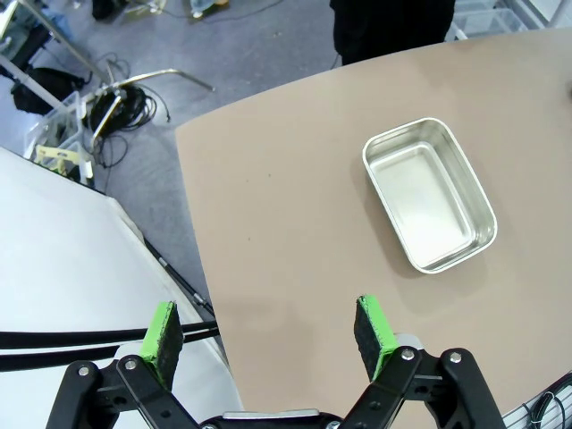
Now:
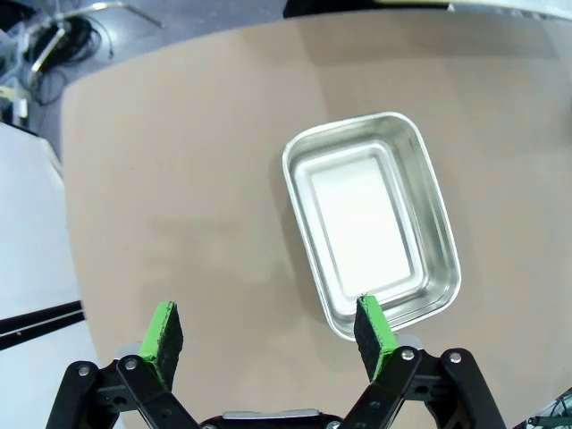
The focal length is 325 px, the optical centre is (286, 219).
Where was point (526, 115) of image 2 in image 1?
[528, 108]
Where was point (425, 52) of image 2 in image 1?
[444, 76]
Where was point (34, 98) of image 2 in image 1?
[97, 161]
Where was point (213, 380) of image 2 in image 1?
[322, 338]
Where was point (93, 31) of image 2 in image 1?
[147, 98]
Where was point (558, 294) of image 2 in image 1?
out of view
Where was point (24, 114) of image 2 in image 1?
[90, 175]
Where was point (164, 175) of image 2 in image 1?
[273, 183]
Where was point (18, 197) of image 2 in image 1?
[96, 245]
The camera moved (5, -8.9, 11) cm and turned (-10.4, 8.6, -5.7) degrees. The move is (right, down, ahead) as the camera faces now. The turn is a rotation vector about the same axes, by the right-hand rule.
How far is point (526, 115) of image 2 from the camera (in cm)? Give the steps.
Match in image 1: (528, 108)
Lens distortion: too large to triangulate
Estimated depth ≈ 32.5 cm
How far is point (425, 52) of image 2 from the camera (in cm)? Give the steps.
Match in image 1: (444, 76)
Lens distortion: too large to triangulate
Estimated depth ≈ 32.8 cm
